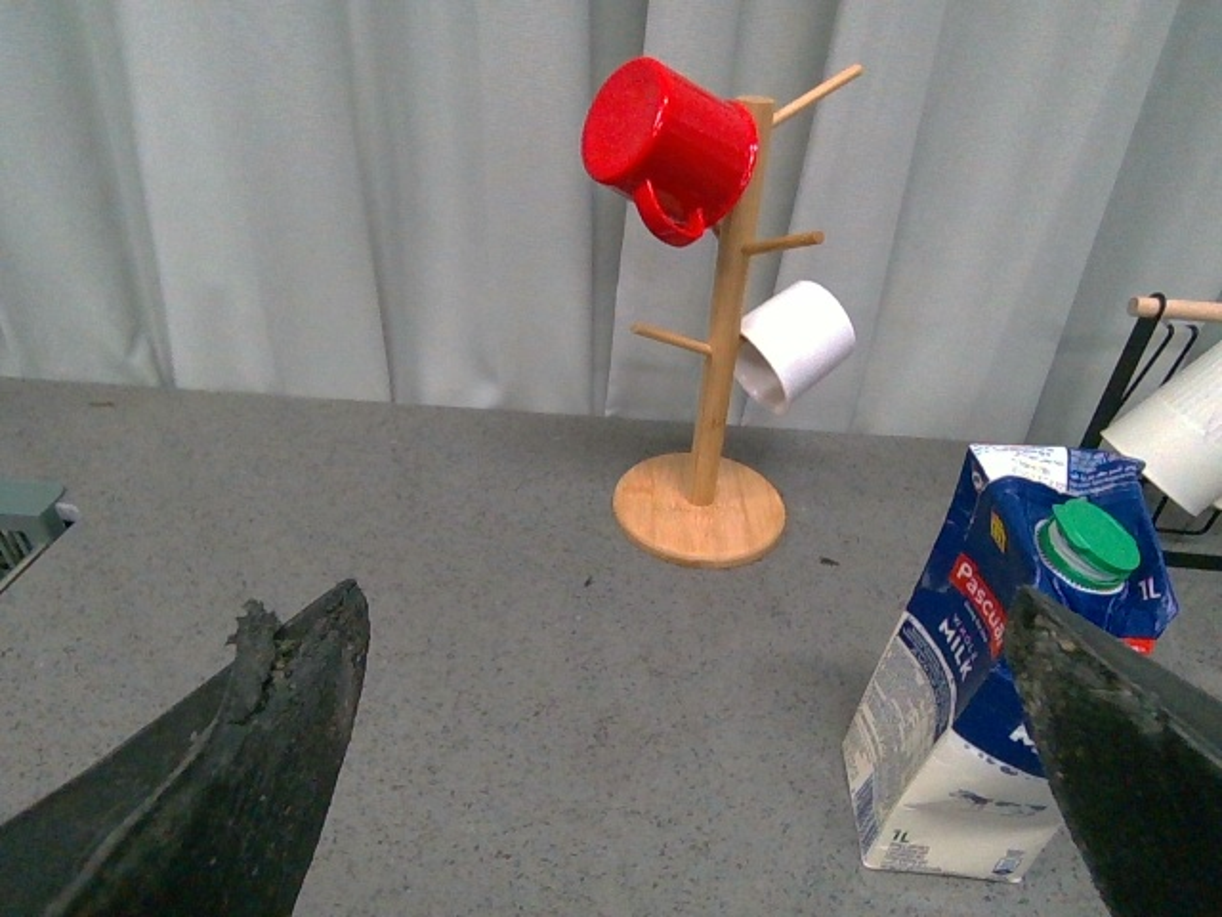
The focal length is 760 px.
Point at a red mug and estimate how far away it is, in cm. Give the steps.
Position in the image: (667, 130)
Edge pixels: (588, 114), (741, 192)
Size in pixels = √((741 - 588)² + (192 - 114)²) = 172 px
True size ≈ 9.2 cm
Distance from the camera = focal length · true size / size in pixels = 760 · 9.2 / 172 = 40.7 cm
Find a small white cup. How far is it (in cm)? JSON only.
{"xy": [800, 344], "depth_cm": 50.1}
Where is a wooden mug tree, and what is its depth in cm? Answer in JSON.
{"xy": [716, 344], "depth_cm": 49.9}
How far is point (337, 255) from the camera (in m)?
0.63
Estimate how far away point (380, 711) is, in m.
0.42
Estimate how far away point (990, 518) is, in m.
0.29
